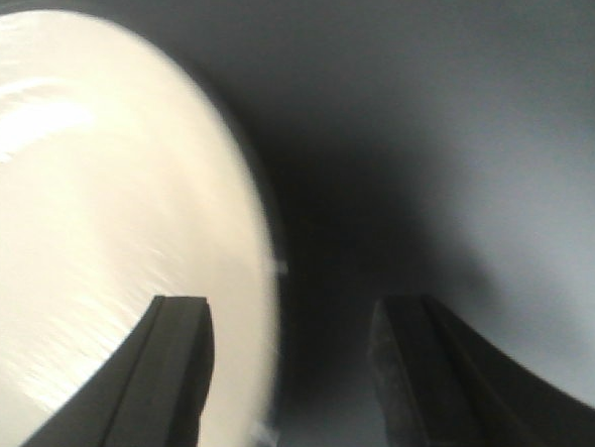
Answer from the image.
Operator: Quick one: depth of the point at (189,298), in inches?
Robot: About 4.1 in from the camera.
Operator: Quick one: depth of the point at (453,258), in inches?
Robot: About 6.1 in from the camera.
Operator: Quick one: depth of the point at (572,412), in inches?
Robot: About 2.9 in from the camera.
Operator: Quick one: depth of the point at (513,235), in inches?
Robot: About 5.8 in from the camera.
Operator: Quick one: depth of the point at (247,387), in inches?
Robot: About 6.5 in from the camera.
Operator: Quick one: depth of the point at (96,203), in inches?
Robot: About 8.0 in from the camera.
